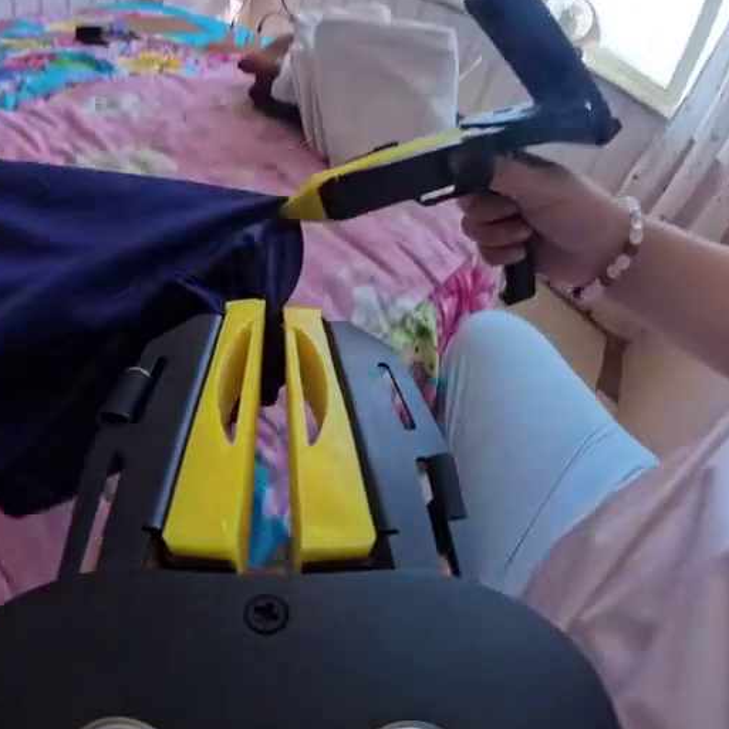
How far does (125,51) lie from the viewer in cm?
84.8

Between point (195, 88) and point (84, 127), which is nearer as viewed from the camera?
point (84, 127)

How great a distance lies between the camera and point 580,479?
36.9 cm

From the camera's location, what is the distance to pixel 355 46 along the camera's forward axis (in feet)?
1.91

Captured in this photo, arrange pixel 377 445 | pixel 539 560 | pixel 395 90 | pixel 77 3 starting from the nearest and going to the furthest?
pixel 377 445 → pixel 539 560 → pixel 395 90 → pixel 77 3

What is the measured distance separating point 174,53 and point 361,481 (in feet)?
4.84

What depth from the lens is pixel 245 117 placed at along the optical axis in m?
0.75

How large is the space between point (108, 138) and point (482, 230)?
2.310 ft

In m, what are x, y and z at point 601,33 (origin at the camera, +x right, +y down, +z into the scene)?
(1.138, -1.345, 1.214)

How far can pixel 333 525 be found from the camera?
0.07 m

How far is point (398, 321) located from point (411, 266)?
112 mm

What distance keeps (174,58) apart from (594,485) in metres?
1.44

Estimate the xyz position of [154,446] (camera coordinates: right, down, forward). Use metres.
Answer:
(-0.041, 0.018, 0.071)

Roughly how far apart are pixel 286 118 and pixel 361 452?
3.050 ft

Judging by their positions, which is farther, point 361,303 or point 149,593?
point 361,303

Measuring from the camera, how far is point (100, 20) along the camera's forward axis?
3.389 ft

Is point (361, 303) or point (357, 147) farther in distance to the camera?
point (357, 147)

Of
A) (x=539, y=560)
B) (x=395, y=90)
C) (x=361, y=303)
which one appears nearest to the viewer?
(x=539, y=560)

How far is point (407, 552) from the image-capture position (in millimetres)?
67

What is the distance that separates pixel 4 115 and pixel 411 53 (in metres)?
0.86

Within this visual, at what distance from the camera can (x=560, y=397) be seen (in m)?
0.45

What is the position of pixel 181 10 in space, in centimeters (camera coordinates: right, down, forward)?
(-87.2, -181.4, 137.4)

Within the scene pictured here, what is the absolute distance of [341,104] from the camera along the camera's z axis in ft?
2.12
